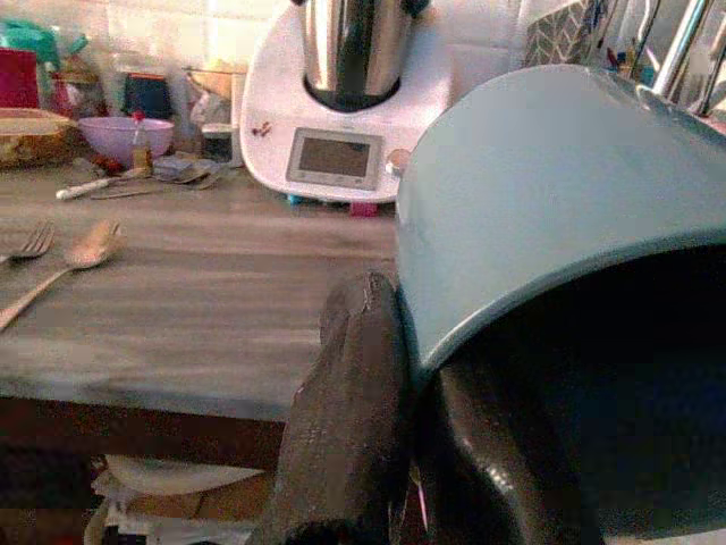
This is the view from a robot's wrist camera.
Operator: camera to the surface at x=450, y=93 distance pls
In cm, please. Reply in plain English.
Robot: The surface at x=450, y=93 sits 65.8 centimeters from the camera.
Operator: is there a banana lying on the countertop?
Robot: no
Operator: how far behind the spot located at x=545, y=204, depth-wise, is the white kitchen machine located at x=342, y=102 in cm? Reply in plain English.
Robot: The white kitchen machine located at x=342, y=102 sits deeper in the scene than the spot located at x=545, y=204, by 59.5 centimeters.
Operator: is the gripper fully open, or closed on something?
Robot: closed on something
Operator: ok so the surface at x=457, y=228 and the surface at x=72, y=260, which one is further away from the camera in this shot
Reply in plain English.
Robot: Between the surface at x=457, y=228 and the surface at x=72, y=260, the one lying at greater depth is the surface at x=72, y=260.
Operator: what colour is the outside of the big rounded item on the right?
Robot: It's light blue.
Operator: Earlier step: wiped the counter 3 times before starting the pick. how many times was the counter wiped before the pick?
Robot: 3 times
